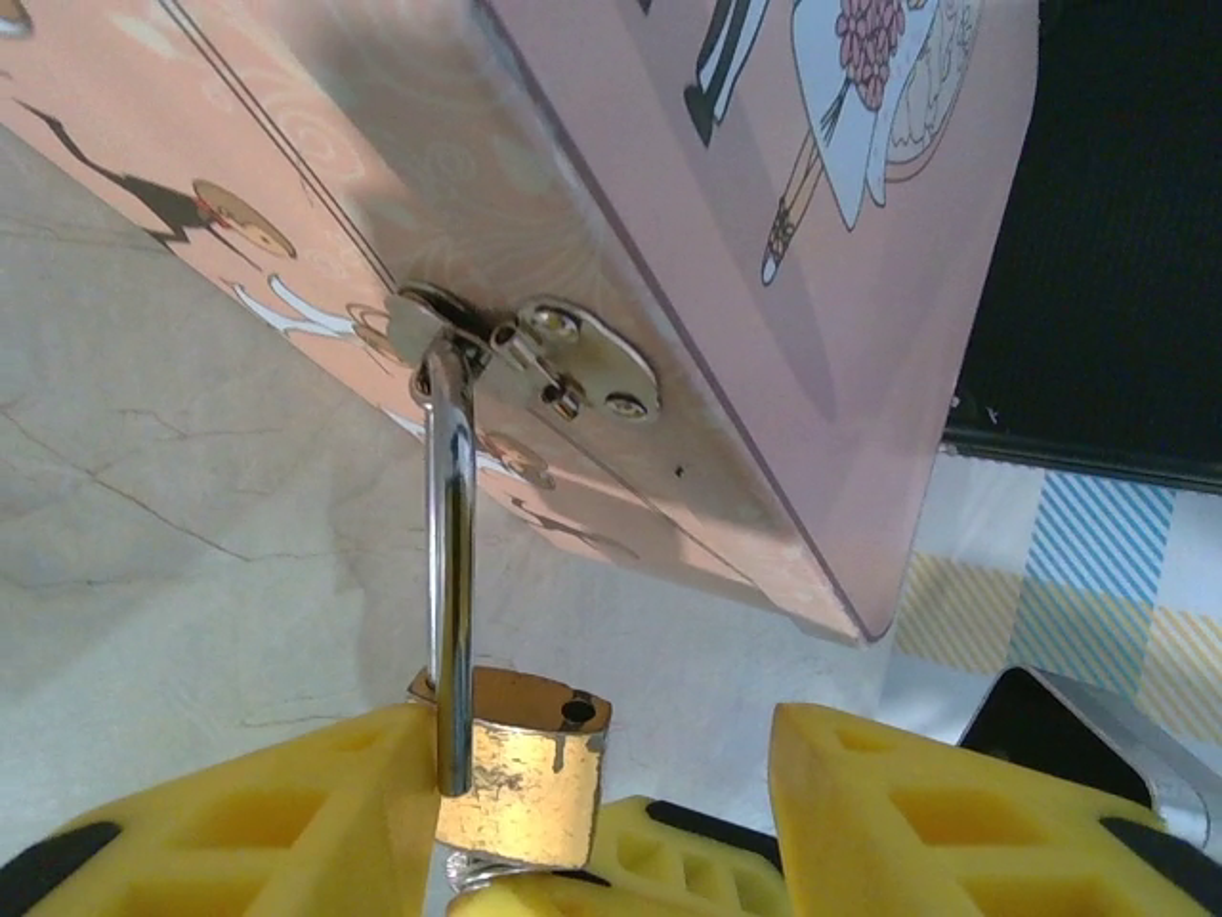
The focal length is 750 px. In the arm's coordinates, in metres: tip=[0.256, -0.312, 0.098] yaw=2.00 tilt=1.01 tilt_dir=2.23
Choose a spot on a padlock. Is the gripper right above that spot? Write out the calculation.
Padlock: at (520, 736)
Where the gripper would land: (505, 705)
Offset right in the picture ≈ 0.000 m
Offset up in the picture ≈ -0.004 m
Picture right, in the arm's axes = (cos(yaw), sin(yaw)) = (cos(2.00), sin(2.00)) = (-0.416, 0.909)
Picture up, in the arm's axes = (-sin(yaw), cos(yaw)) = (-0.909, -0.416)
Move = offset right · picture right + offset up · picture up = 0.000 · (-0.416, 0.909) + (-0.004) · (-0.909, -0.416) = (0.004, 0.002) m
Target = tip + move = (0.256, -0.312) + (0.004, 0.002) = (0.260, -0.310) m
Length of the move = √(0.004² + 0.002²) = 0.004 m
Lined up (within 0.02 m)? 0.004 < 0.02, so yes
